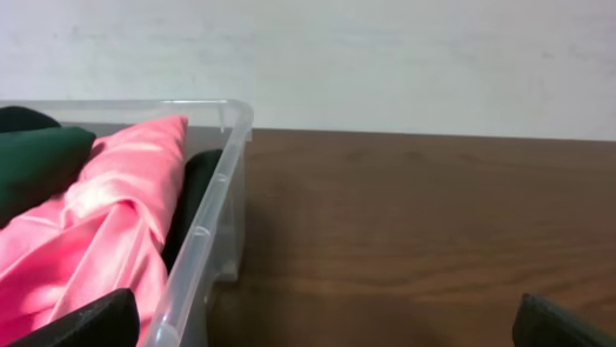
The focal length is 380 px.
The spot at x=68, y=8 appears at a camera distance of 56 cm.
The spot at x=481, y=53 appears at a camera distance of 55 cm.
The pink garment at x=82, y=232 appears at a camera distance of 19 cm.
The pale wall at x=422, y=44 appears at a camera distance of 55 cm.
